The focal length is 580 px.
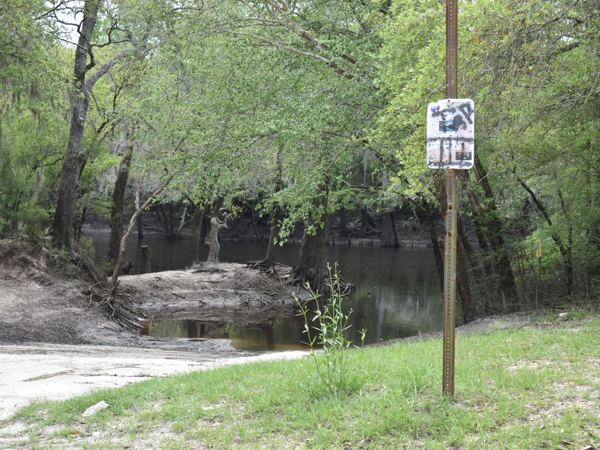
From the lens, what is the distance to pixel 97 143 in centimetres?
2247

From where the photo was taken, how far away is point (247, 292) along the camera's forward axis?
23.6 metres

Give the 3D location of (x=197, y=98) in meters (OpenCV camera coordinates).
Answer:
(-2.61, -3.23, 14.65)

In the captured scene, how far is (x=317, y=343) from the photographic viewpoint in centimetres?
1545

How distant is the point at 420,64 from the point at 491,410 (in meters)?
5.91

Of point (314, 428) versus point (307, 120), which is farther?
point (307, 120)

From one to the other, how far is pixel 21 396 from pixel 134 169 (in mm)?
19597

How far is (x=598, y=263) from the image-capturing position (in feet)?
40.3

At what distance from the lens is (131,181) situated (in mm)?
36227

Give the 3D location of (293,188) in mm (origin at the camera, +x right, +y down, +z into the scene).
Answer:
(-157, -838, 13220)

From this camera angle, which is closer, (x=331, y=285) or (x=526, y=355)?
(x=331, y=285)

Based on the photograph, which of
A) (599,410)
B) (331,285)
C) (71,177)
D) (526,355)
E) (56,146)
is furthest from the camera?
(56,146)

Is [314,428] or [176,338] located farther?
[176,338]

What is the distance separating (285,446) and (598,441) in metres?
2.23

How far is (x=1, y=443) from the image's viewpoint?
5.01m

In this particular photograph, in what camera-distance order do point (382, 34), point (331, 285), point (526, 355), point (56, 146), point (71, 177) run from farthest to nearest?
point (56, 146)
point (71, 177)
point (382, 34)
point (526, 355)
point (331, 285)

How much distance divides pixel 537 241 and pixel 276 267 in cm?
1617

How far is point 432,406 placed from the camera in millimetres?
4731

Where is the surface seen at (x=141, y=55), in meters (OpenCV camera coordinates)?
(-4.25, -4.54, 15.45)

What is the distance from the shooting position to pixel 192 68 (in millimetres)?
15128

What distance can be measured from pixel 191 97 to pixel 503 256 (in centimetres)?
912

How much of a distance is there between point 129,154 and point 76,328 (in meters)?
8.55

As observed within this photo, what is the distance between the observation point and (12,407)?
6.15 m
